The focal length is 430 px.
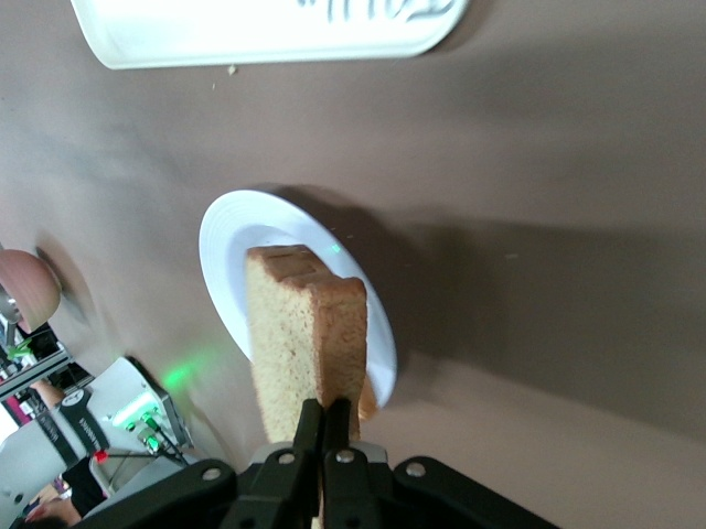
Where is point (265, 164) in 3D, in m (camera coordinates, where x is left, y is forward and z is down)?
(0.072, 0.340, -0.081)

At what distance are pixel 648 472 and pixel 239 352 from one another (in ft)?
1.370

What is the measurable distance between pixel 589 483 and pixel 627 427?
6.3 cm

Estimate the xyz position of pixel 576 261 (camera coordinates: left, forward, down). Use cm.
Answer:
(-11.6, 22.4, -0.2)

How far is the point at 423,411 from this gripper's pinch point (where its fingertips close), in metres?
0.216

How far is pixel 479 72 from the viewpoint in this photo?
211mm

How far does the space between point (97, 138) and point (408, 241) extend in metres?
0.423

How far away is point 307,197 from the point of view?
327mm

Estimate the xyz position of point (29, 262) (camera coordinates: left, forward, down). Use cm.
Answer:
(65.4, 84.7, -0.7)

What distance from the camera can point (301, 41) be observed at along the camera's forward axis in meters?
0.263

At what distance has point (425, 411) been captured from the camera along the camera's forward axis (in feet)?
1.171

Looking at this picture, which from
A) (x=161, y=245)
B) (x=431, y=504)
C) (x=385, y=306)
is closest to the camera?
(x=431, y=504)

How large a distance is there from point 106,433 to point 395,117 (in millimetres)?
796

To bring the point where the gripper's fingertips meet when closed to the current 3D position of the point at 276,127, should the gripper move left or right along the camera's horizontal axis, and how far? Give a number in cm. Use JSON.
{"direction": "left", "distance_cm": 4.7}

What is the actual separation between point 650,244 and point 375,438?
312 mm

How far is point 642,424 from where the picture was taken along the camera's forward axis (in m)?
0.242

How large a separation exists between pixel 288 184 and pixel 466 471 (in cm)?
28.0

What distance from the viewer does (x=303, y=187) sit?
1.066 feet

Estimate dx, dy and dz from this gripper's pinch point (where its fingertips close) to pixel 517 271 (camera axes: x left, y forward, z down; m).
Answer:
(-0.105, 0.083, -0.057)

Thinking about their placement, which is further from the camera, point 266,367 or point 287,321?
point 266,367

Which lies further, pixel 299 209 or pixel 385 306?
pixel 385 306

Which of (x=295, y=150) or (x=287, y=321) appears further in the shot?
(x=295, y=150)

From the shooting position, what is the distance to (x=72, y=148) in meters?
0.556

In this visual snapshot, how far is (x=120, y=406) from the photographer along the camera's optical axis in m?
0.764

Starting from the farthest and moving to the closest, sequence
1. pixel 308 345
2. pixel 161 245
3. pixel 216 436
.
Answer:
pixel 216 436 → pixel 161 245 → pixel 308 345

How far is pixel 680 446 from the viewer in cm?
23.5

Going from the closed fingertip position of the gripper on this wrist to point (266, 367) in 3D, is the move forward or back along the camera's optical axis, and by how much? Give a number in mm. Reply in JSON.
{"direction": "forward", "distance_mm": 39}
